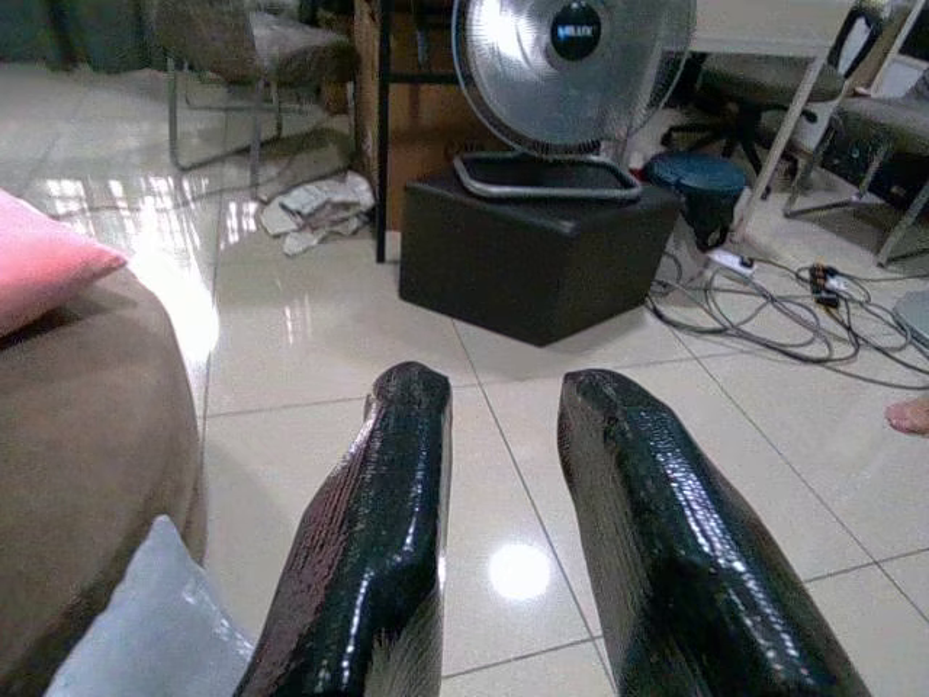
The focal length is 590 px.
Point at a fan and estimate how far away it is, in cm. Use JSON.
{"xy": [559, 76], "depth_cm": 105.4}
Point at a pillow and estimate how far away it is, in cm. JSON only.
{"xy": [50, 262], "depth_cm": 58.0}
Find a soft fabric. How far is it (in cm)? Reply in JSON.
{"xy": [163, 638], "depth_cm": 48.0}
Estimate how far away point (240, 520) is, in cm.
86.7
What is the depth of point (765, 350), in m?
1.307
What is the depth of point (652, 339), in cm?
130.0
